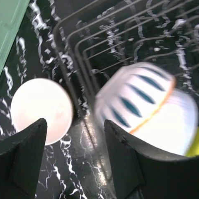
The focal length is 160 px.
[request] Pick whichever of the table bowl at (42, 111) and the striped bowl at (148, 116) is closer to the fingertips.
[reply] the striped bowl
